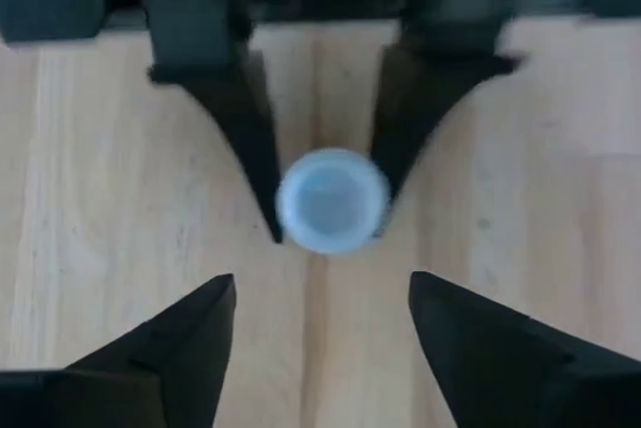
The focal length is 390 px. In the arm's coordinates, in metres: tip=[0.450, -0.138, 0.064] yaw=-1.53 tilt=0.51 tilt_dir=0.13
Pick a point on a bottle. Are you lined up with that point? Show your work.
Bottle: pixel (334, 199)
Where the gripper would land: (318, 283)
Offset right in the image ≈ 0.004 m
Offset up in the image ≈ 0.026 m
Image right, in the arm's axes = (cos(yaw), sin(yaw)) = (cos(-1.53), sin(-1.53)) = (0.041, -0.999)
Image up, in the arm's axes = (-sin(yaw), cos(yaw)) = (0.999, 0.041)
Move = offset right × image right + offset up × image up = 0.004 × (0.041, -0.999) + 0.026 × (0.999, 0.041) = (0.026, -0.003) m
New position = tip + move = (0.450, -0.138) + (0.026, -0.003) = (0.476, -0.141) m
Length of the move = √(0.026² + (-0.003)²) = 0.026 m
Lined up (within 0.02 m)? 0.026 ≥ 0.02, so no
